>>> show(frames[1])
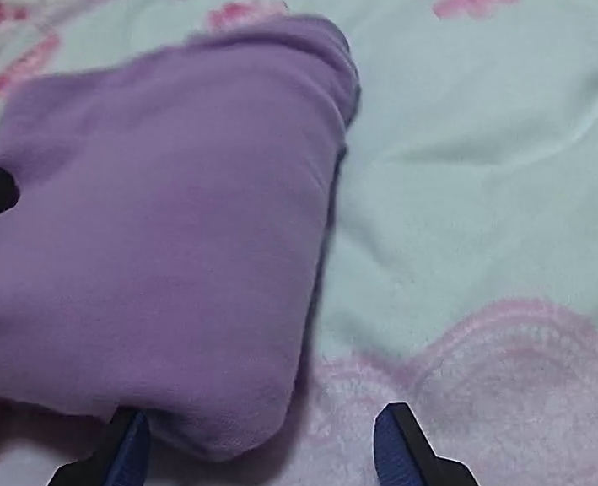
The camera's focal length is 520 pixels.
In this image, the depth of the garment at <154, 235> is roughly 0.14 m.
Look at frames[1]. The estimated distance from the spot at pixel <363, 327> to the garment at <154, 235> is 0.07 m.
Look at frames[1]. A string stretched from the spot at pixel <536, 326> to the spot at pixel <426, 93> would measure 0.11 m.
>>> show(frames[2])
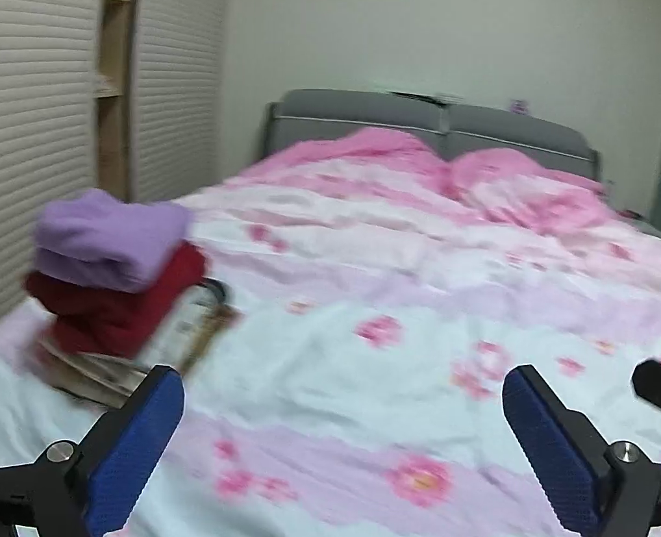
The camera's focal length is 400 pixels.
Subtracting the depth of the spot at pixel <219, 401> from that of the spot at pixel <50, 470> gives -0.42 m.
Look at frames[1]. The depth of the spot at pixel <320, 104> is 0.19 m.
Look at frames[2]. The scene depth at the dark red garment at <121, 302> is 0.38 m.
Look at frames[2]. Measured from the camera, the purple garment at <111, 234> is 0.37 m away.
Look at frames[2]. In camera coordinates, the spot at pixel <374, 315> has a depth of 0.61 m.
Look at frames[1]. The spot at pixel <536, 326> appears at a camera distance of 0.14 m.
